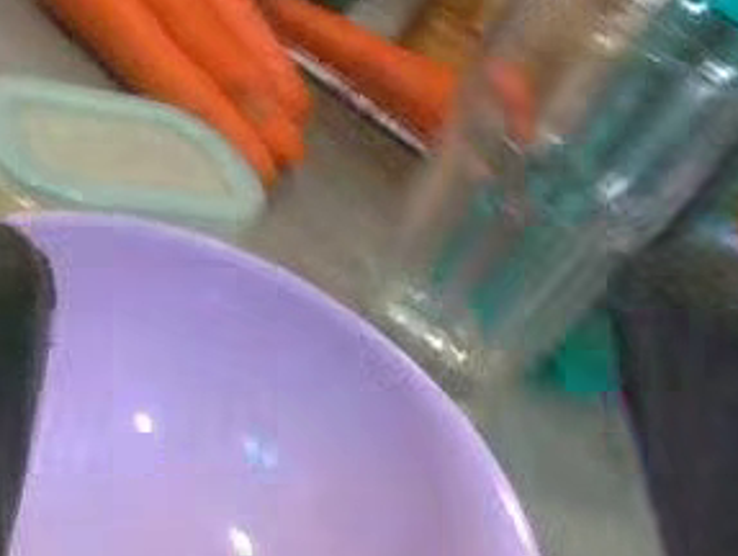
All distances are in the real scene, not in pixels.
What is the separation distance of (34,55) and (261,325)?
0.229 metres

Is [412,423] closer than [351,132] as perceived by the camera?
Yes

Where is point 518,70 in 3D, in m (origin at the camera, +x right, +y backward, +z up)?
(0.043, -0.313, 0.062)

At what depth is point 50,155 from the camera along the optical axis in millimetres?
277

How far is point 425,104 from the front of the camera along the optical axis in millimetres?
533

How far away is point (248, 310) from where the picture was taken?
9.71 inches

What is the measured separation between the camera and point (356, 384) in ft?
0.816

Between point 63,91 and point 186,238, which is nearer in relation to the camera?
point 186,238

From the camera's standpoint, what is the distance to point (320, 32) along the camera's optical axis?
54.6 centimetres

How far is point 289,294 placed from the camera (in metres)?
0.248

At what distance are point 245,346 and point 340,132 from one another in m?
0.274

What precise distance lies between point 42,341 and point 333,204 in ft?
1.135

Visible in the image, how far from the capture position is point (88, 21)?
17.35 inches

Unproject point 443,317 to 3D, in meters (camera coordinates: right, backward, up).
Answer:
(0.023, -0.337, -0.013)

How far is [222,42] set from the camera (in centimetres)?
45.1

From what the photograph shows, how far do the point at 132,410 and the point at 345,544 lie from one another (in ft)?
0.189

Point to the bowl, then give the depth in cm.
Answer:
(250, 552), 23.9 cm

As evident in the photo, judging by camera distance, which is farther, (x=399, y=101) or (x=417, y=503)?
(x=399, y=101)
